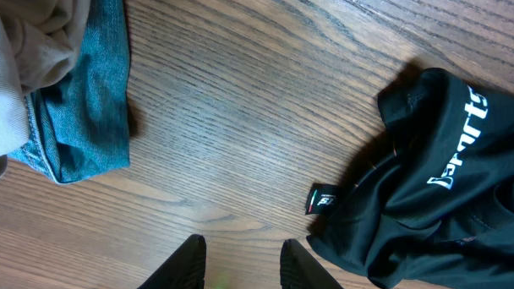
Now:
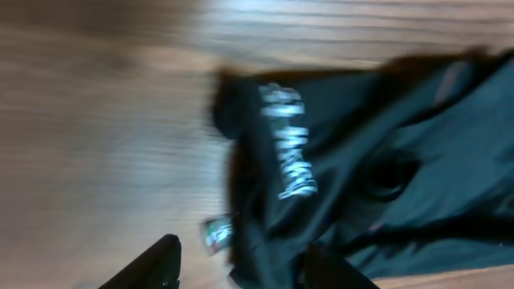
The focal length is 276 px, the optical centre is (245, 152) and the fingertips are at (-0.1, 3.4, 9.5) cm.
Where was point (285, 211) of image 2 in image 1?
[418, 194]
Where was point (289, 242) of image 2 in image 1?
[398, 225]
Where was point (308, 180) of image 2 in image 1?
[447, 178]
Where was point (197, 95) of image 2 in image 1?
[378, 75]
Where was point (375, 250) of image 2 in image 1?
[460, 259]
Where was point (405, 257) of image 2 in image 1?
[484, 275]
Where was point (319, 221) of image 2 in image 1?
[438, 215]
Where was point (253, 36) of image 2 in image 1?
[454, 41]
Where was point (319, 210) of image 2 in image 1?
[446, 205]
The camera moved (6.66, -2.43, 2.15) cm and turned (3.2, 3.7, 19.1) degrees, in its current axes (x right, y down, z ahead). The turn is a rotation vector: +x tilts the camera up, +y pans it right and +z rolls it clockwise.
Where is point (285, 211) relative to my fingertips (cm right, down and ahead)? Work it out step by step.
Match in image 1: (418, 194)
Lens distortion: small
Without the rotation = (418, 194) rotated by (-3.2, -3.7, -19.1) degrees = (401, 153)
Parallax in x = 401 - 285 = 116 px
Pixels from centre = 401 - 245 = 156 px
Depth = (focal length * move right - pixels from centre * move ahead) / parallax = (276 * 6.66 - 156 * 2.15) / 116 = (1838.16 - 335.4) / 116 = 1502.76 / 116 = 13.0 cm
Right of the camera = (x - centre x) * depth / focal length = (285 - 245) * 13.0 / 276 = 1.9 cm
Down from the camera = (y - centre y) * depth / focal length = (211 - 152) * 13.0 / 276 = 2.8 cm
From the fingertips = (right, down, depth) - fingertips = (1.9, 2.8, 13.0) - (-0.1, 3.4, 9.5) = (2.0, -0.6, 3.5) cm
Would the fingertips close on that exact spot? no
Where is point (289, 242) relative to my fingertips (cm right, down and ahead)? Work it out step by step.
Match in image 1: (398, 225)
Lens distortion: small
Without the rotation = (398, 225) rotated by (-3.2, -3.7, -19.1) degrees = (395, 188)
Parallax in x = 395 - 289 = 106 px
Pixels from centre = 395 - 245 = 150 px
Depth = (focal length * move right - pixels from centre * move ahead) / parallax = (276 * 6.66 - 150 * 2.15) / 106 = (1838.16 - 322.5) / 106 = 1515.66 / 106 = 14.3 cm
Right of the camera = (x - centre x) * depth / focal length = (289 - 245) * 14.3 / 276 = 2.3 cm
Down from the camera = (y - centre y) * depth / focal length = (242 - 152) * 14.3 / 276 = 4.7 cm
From the fingertips = (right, down, depth) - fingertips = (2.3, 4.7, 14.3) - (-0.1, 3.4, 9.5) = (2.4, 1.3, 4.8) cm
Would the fingertips close on that exact spot? no
